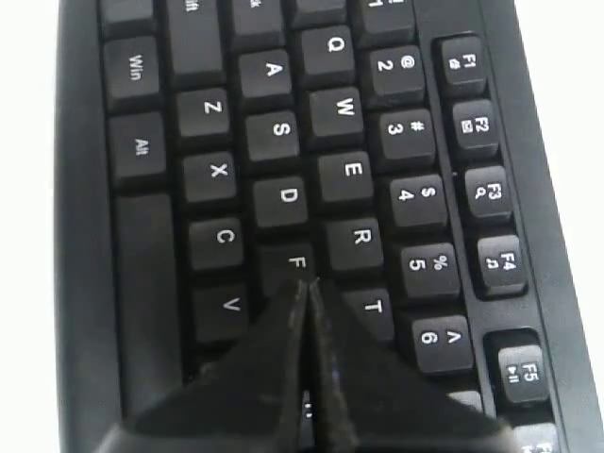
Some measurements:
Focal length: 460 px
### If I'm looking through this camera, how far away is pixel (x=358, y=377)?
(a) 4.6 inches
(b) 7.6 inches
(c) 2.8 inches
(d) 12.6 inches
(c)

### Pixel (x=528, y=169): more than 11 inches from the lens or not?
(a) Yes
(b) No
(b)

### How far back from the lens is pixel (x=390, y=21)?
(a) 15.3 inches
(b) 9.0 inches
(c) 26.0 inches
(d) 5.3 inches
(d)

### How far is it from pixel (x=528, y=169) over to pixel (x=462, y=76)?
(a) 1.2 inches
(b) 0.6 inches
(a)

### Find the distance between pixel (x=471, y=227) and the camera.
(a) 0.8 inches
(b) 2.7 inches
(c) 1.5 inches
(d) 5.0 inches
(d)

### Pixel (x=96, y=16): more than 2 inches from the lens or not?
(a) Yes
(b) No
(a)

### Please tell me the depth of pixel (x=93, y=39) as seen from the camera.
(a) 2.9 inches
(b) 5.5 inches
(b)

